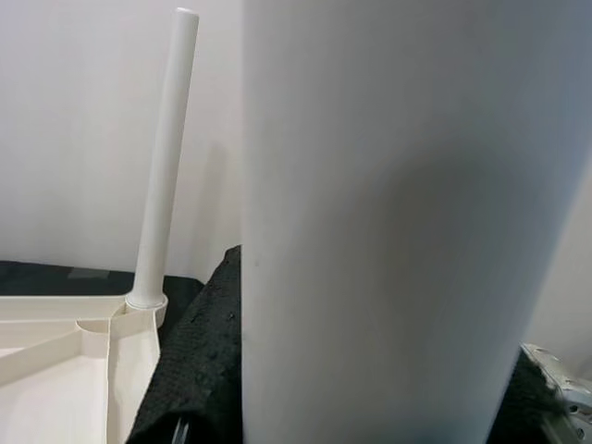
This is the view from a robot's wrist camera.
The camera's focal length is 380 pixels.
Query: How far does the camera sit from the white leg at (x=371, y=230)?
Result: 5.1 centimetres
Query: How far does the camera sit from pixel (x=414, y=401)?
Result: 6.0 centimetres
Query: How far does the camera sit from pixel (x=194, y=330)?
Result: 6.6 centimetres
Query: How far does the camera sit from pixel (x=315, y=61)?
Result: 4.7 centimetres
Query: How far does the camera sit from pixel (x=531, y=258)?
Result: 5.4 centimetres
